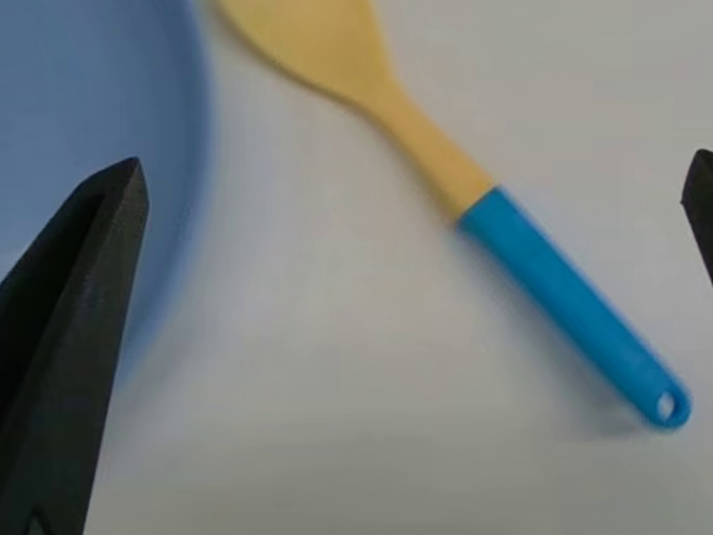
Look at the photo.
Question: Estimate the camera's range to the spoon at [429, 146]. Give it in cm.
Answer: 22.8

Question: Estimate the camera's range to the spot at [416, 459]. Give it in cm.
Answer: 21.7

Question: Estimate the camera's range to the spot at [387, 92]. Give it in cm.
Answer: 23.2

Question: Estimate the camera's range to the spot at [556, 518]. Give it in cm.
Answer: 21.9

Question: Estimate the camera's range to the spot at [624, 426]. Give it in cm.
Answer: 22.7

